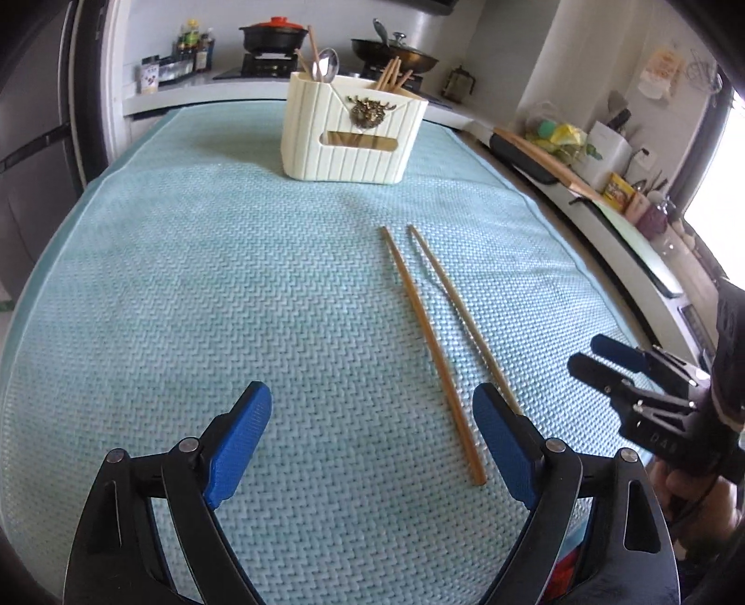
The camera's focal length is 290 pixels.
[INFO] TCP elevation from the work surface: 1.7 inches.
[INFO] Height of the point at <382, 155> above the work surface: 1.6 inches.
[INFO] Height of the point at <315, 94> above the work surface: 4.3 inches.
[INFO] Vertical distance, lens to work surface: 6.4 inches.
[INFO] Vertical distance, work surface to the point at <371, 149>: 1.9 inches.
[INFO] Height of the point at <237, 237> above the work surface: 0.0 inches.
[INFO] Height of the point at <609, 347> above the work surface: 2.3 inches.
